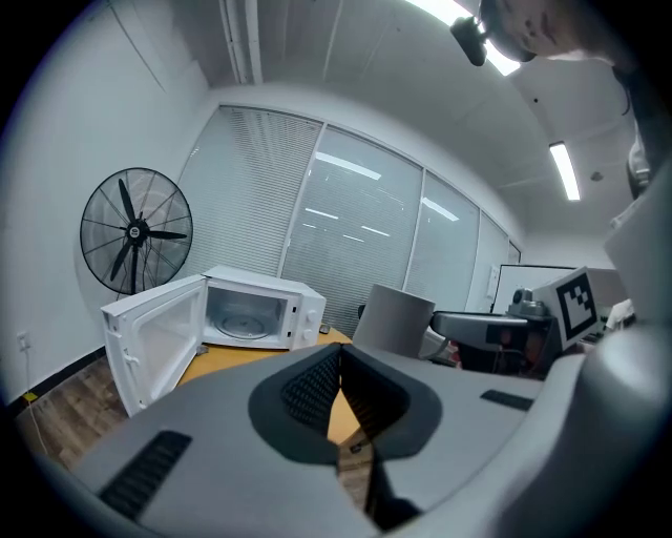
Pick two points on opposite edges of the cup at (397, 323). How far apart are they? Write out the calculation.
True size ≈ 7.3 cm
Endpoints: (362, 313), (425, 332)
Size in pixels = √((425 - 362)² + (332 - 313)²) = 66 px
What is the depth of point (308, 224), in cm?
118.9
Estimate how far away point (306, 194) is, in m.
1.172
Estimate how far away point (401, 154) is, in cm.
135.9
